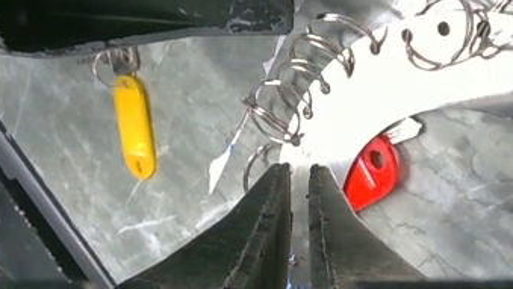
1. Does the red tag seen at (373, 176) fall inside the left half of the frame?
no
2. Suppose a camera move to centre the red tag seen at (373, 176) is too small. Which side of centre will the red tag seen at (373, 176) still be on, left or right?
right
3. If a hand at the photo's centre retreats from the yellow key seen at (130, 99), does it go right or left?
right
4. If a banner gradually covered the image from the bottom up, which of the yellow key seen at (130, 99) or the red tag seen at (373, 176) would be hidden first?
the red tag
